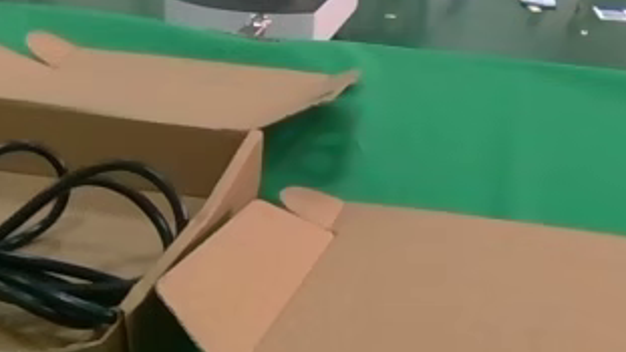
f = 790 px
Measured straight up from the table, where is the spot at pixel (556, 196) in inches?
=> About 0.0in.
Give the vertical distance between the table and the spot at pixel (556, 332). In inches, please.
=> About 1.3in.
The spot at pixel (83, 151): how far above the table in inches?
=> About 0.9in.
